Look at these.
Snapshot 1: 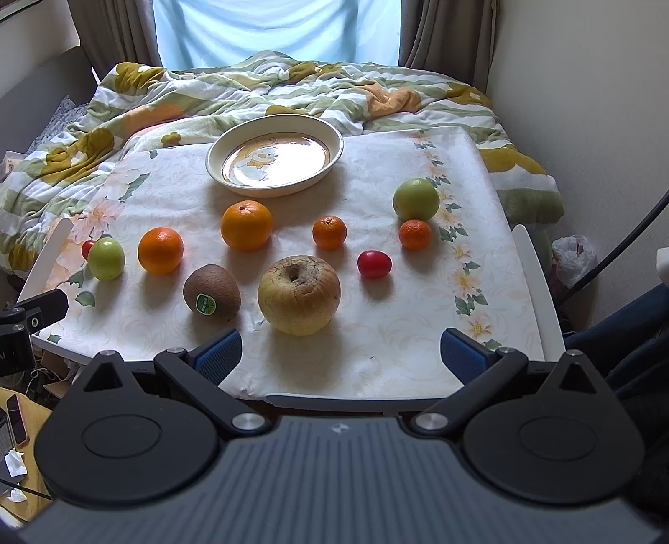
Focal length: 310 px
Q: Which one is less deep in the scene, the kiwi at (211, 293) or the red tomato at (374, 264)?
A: the kiwi
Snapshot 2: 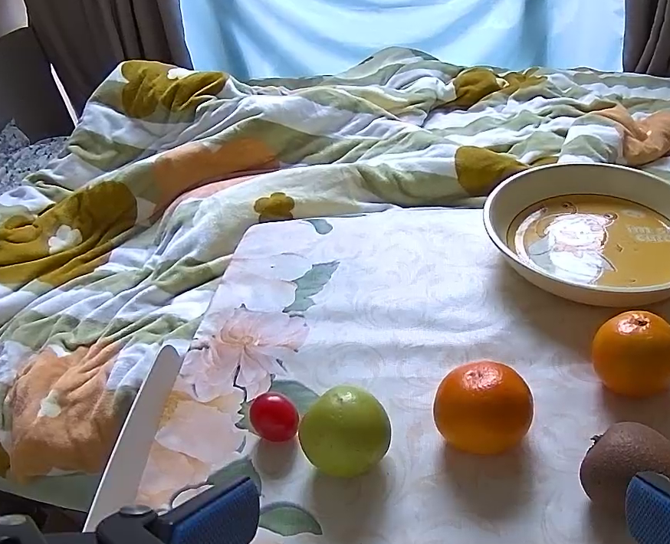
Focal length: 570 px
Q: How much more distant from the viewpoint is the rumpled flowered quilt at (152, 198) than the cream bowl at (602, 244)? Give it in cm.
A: 59.6 cm
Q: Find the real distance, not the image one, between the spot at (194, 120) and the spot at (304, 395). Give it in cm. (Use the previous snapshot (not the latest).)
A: 88.3 cm
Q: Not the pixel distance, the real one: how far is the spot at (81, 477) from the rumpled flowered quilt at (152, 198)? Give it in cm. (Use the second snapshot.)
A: 53.8 cm
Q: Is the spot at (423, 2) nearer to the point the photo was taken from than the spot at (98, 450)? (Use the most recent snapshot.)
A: no
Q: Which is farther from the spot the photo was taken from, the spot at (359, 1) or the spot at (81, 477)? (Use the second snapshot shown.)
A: the spot at (359, 1)
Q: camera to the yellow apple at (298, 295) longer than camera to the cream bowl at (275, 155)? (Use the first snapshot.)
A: no
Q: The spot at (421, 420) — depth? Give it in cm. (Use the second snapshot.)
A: 34.3 cm
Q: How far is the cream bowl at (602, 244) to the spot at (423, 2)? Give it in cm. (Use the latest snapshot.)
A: 132.3 cm
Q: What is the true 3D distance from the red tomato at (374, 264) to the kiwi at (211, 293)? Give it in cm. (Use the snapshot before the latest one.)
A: 16.0 cm
